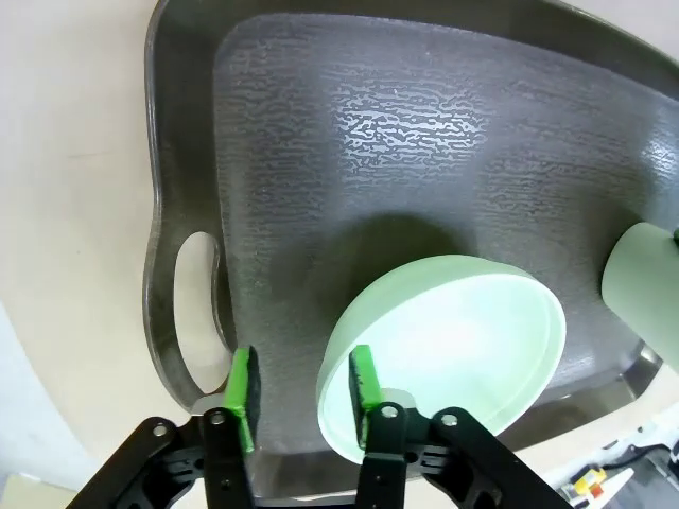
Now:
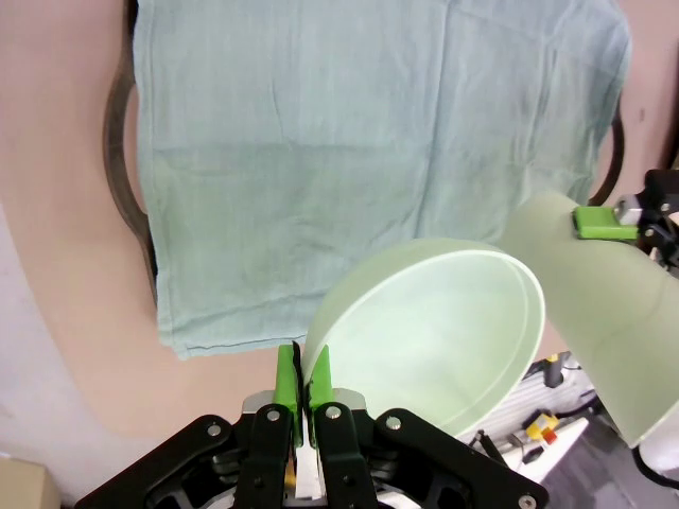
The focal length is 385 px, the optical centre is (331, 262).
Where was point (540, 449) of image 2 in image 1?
[586, 502]
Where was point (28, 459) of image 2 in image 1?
[59, 484]
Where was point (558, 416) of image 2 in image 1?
[606, 468]
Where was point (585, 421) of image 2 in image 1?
[631, 471]
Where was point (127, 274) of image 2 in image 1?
hidden
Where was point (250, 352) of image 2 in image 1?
hidden
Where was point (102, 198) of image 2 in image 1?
[149, 359]
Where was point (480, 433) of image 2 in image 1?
hidden
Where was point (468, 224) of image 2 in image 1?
[571, 355]
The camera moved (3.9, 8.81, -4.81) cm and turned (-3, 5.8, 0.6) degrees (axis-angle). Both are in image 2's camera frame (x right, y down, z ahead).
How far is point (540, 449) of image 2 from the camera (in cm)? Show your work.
In image 1: (586, 502)
Lens distortion: too large to triangulate
Depth: about 91.3 cm
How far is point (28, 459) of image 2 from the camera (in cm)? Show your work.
In image 1: (59, 484)
Lens distortion: too large to triangulate
Depth: about 151.9 cm
